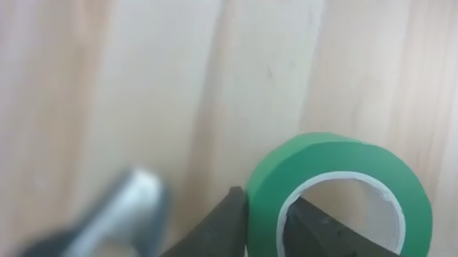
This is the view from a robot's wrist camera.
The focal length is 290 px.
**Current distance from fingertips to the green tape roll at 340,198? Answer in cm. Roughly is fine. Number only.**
7

